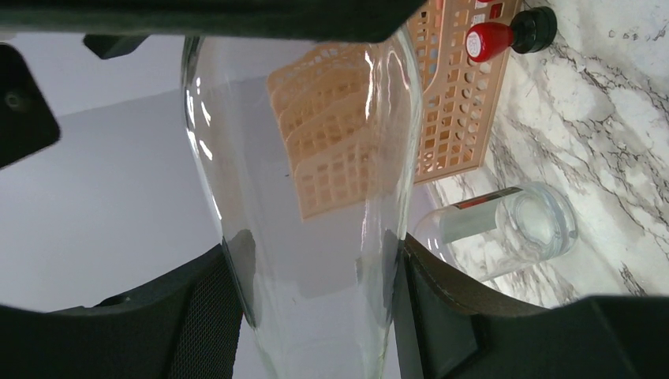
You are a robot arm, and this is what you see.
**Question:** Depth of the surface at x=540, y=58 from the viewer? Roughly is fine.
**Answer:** The depth is 35 centimeters.

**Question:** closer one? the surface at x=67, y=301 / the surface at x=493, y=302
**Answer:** It looks like the surface at x=493, y=302 is nearer.

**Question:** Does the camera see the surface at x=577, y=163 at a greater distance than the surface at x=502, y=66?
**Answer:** No.

